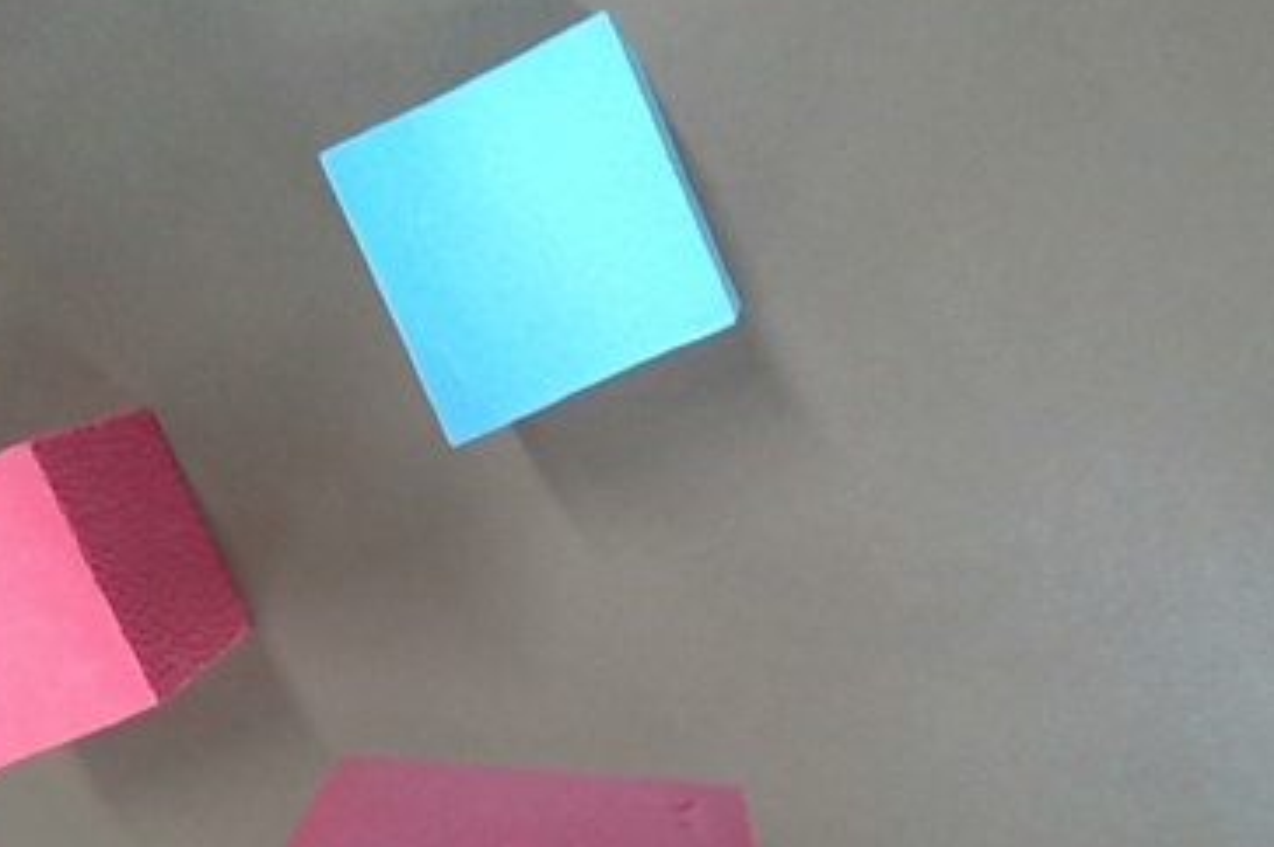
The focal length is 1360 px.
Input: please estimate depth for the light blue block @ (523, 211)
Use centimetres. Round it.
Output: 25 centimetres
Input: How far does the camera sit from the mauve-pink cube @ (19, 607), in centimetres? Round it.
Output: 28 centimetres
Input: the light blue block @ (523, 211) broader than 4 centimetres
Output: yes
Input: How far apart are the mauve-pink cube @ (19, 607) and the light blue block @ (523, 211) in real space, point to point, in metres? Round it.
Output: 0.13 metres
